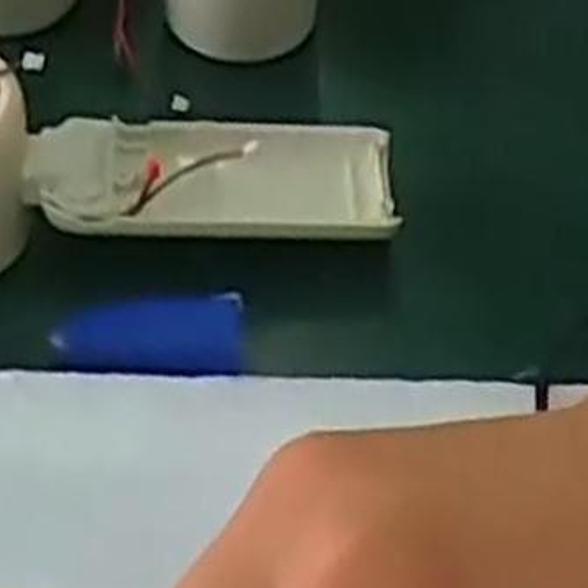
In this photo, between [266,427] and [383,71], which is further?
[383,71]

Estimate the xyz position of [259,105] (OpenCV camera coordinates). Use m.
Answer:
(-0.012, -0.067, 0.475)

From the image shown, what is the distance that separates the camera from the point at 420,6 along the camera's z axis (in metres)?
0.514

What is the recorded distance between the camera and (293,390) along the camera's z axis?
1.133 ft

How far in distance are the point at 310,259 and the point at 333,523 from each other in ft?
0.680

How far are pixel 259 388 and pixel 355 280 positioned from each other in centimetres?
7.2

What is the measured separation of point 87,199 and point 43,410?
78 mm

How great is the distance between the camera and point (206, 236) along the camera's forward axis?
1.298 ft

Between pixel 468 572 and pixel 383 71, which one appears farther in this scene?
pixel 383 71

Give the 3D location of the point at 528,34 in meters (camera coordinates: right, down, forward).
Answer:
(0.090, -0.099, 0.506)

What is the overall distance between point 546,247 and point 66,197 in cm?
16.9

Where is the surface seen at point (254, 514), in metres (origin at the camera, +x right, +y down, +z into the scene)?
(-0.007, 0.037, 0.218)

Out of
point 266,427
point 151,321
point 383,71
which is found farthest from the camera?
point 383,71

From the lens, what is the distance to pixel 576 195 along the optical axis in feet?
1.537

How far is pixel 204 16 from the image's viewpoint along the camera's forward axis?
1.552 ft

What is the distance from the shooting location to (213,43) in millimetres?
481

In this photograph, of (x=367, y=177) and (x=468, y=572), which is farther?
(x=367, y=177)

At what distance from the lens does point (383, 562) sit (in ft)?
0.639

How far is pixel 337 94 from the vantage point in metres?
0.479

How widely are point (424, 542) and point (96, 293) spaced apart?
0.216m

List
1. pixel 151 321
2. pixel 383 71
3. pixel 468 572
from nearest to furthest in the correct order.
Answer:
pixel 468 572, pixel 151 321, pixel 383 71

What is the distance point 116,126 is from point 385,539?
24.4 cm

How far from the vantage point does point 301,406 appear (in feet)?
1.131
